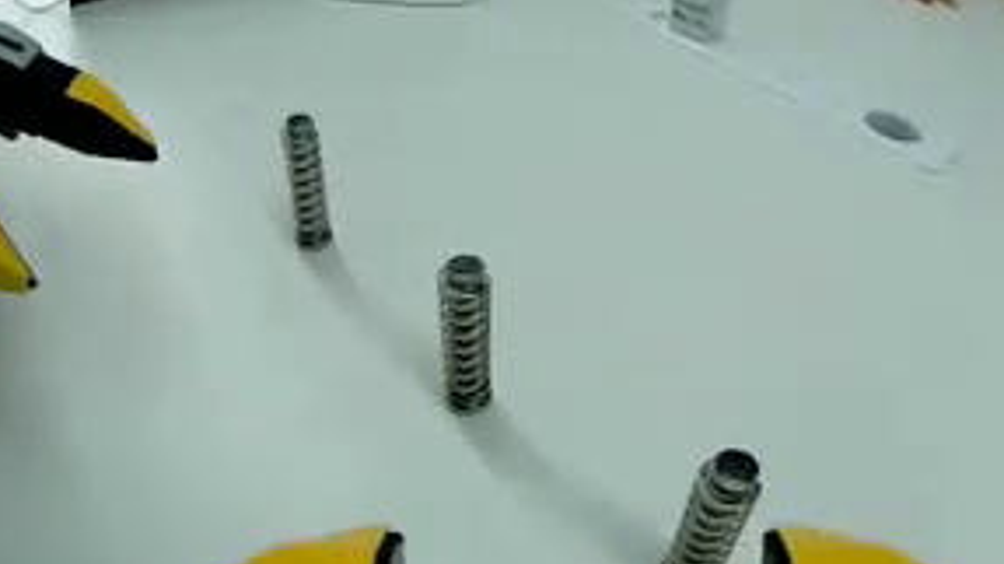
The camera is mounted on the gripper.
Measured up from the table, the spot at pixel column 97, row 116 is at 7 cm.
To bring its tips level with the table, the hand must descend 7 cm.
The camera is 19 cm above the table.
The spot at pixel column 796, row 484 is 0 cm above the table.
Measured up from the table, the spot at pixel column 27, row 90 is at 8 cm.
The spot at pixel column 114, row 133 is 6 cm above the table.
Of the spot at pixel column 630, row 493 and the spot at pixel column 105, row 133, the spot at pixel column 105, row 133 is higher.
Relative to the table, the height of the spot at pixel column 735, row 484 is 6 cm.
